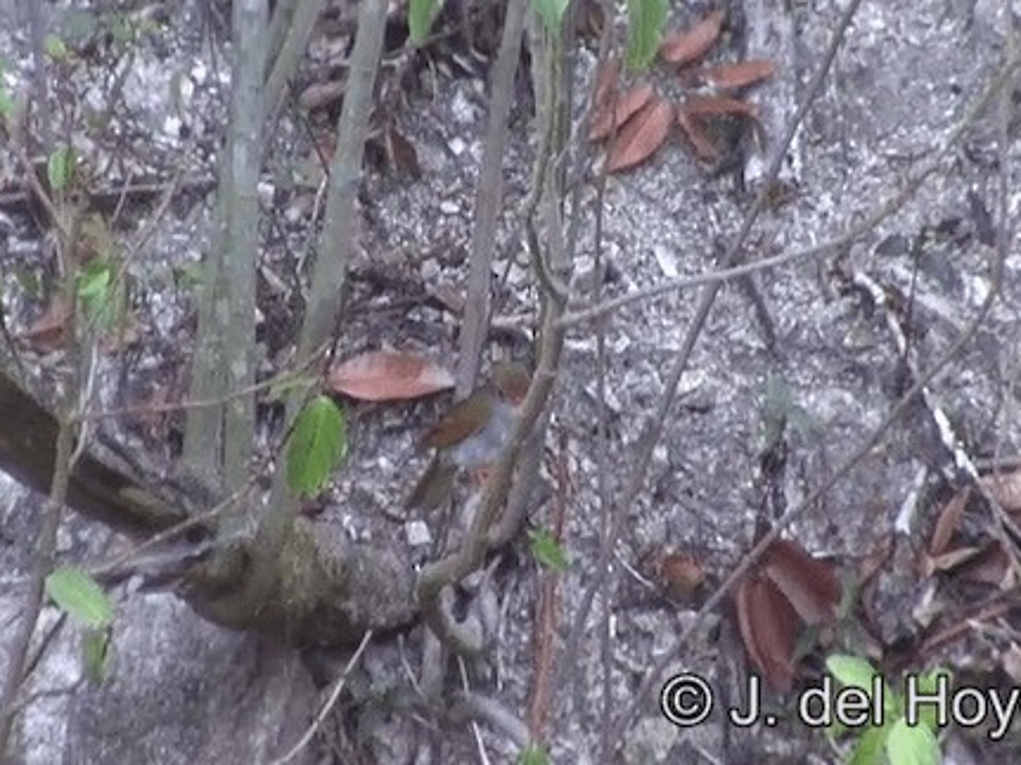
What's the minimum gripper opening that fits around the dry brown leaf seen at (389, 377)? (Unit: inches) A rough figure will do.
About 2 in, judging by the image.
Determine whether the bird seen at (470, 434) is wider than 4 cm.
Yes
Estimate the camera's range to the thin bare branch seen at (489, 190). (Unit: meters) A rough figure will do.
2.42 m, roughly.
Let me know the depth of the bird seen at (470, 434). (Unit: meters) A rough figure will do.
Close to 2.26 m.
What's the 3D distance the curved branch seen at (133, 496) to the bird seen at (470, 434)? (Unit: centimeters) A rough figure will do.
30 cm
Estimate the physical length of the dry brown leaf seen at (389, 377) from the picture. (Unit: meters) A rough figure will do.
Estimated 0.13 m.
